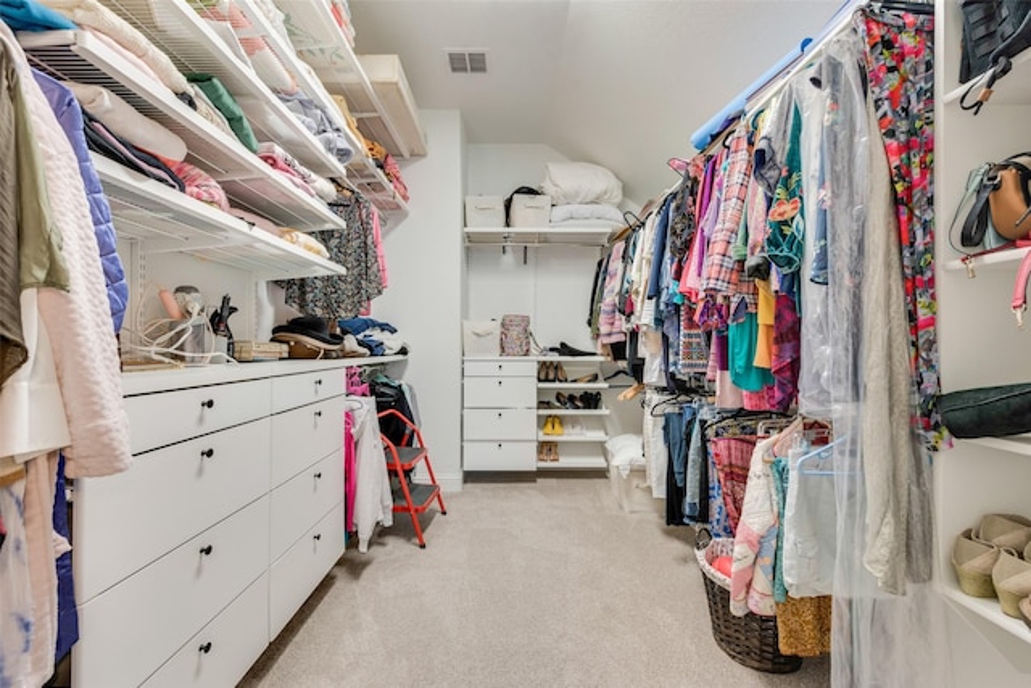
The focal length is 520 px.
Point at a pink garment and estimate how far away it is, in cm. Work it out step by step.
Position in the image: (78, 305)
Edge pixels: (0, 24), (103, 472)
Span in the image = √((103 - 0)² + (472 - 24)²) = 460 px
True span ≈ 81.0 cm
Distance from the camera = focal length · true span / span in the image = 520 · 81.0 / 460 = 91.6 cm
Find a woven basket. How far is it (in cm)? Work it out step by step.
Position in the image: (743, 629)
Edge pixels: (699, 535), (772, 672)
Span in the image = √((772 - 699)² + (672 - 535)²) = 155 px
True span ≈ 49.3 cm
Distance from the camera = focal length · true span / span in the image = 520 · 49.3 / 155 = 165.4 cm
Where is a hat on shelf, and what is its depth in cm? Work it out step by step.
Position in the image: (308, 337)
Edge pixels: (273, 329), (342, 345)
Span in the image = √((342 - 273)² + (345 - 329)²) = 71 px
True span ≈ 31.0 cm
Distance from the camera = focal length · true span / span in the image = 520 · 31.0 / 71 = 227.0 cm
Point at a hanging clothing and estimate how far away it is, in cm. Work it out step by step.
Position in the image: (910, 182)
Edge pixels: (894, 12), (933, 450)
Span in the image = √((933 - 894)² + (450 - 12)²) = 440 px
True span ≈ 101.3 cm
Distance from the camera = focal length · true span / span in the image = 520 · 101.3 / 440 = 119.7 cm
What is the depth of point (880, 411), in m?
1.183
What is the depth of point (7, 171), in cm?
83.9
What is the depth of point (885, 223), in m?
1.196
